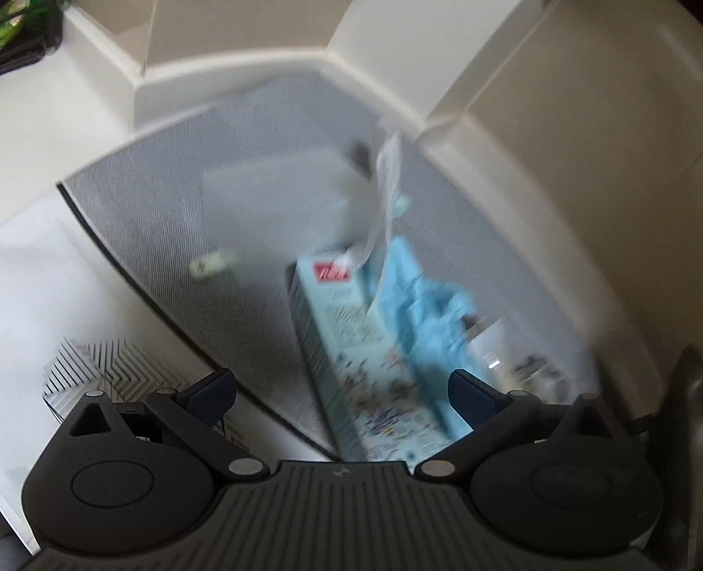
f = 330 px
[request] Is pixel (x=193, y=341) more distant from the camera than 100 mm? Reply YES or NO.
[reply] YES
[request] Which is the more faraway one, pixel (x=446, y=226) or pixel (x=313, y=302)?
[reply] Of pixel (x=446, y=226) and pixel (x=313, y=302), the more remote from the camera is pixel (x=446, y=226).
[request] how far away is pixel (x=432, y=404) from the camera in this shot
[reply] The distance from the camera to pixel (x=432, y=404) is 170 mm.
